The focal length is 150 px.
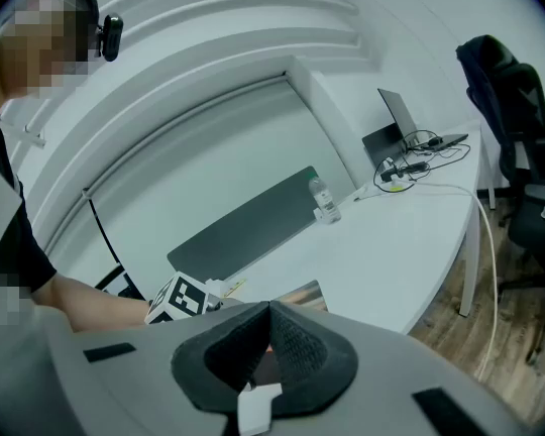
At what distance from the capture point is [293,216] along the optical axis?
0.723m

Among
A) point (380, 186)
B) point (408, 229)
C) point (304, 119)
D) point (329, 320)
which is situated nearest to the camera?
point (329, 320)

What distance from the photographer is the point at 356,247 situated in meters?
0.360

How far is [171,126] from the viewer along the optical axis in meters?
0.825

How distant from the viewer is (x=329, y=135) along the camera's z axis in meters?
1.054

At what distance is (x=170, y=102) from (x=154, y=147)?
1.011ft

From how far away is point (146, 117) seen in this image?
678 mm

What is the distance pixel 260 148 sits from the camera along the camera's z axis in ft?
3.146

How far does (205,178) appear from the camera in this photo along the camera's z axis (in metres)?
0.884

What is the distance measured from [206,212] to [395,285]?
92.4 cm

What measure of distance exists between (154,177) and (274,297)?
998mm

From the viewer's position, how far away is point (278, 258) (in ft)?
1.932

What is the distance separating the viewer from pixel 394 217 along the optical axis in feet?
1.212

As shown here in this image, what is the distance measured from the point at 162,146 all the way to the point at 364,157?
1.334m

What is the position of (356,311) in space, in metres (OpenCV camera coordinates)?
(0.135, 0.147, 0.200)

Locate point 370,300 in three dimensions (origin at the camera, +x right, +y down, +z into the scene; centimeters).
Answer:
(15.9, 13.1, 20.2)

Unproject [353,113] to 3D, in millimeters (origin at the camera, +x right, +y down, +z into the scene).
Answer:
(561, -729, 878)

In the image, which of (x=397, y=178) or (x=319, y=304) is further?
(x=397, y=178)

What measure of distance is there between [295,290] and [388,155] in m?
1.109

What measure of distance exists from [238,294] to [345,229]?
16.90 inches

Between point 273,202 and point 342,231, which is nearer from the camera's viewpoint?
point 342,231

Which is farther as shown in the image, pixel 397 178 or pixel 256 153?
pixel 256 153

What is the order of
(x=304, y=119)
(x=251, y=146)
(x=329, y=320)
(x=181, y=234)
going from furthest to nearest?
1. (x=304, y=119)
2. (x=251, y=146)
3. (x=181, y=234)
4. (x=329, y=320)
